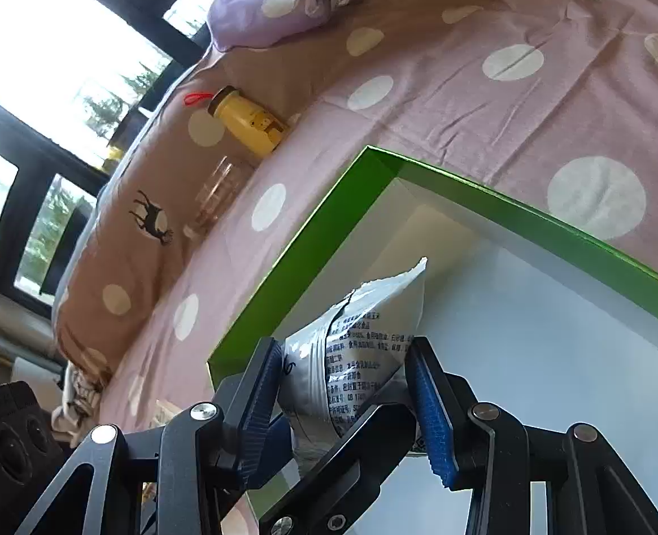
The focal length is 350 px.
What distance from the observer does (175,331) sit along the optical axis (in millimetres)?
491

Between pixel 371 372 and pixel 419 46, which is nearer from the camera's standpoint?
pixel 371 372

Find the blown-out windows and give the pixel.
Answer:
[23, 11]

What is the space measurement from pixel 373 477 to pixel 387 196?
8.16 inches

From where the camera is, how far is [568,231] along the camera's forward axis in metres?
0.106

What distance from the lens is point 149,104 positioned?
3.585 ft

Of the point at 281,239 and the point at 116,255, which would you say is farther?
the point at 116,255

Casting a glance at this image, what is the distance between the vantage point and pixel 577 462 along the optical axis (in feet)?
0.175

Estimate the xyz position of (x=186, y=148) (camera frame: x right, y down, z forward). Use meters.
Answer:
(-0.257, -0.209, 0.560)

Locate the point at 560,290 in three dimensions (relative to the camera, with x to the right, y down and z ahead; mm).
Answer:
(128, 14, 162)

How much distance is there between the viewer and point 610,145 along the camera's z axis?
171 millimetres

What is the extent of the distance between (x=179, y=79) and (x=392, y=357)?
72.0 centimetres

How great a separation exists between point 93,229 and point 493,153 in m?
0.720

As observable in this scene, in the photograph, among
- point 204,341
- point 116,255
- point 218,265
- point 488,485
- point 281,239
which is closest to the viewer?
point 488,485

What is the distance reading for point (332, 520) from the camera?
0.232 feet

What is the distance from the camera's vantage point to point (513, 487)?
51mm

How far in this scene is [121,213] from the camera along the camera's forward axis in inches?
23.02

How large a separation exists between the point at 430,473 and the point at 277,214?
1.093 feet
